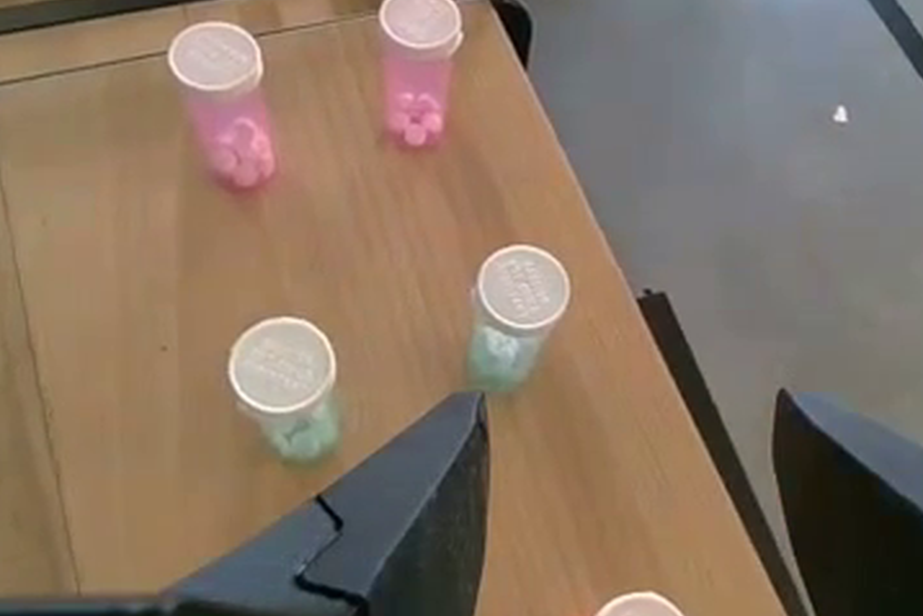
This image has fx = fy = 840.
Prompt: Is the gripper's aim off the pink bottle located at (215, 57) by no more than 0.05 meters?
Response: no

Prompt: I want to know how far the pink bottle located at (215, 57) is from the camera. Answer in m. Digits only.
Response: 0.250

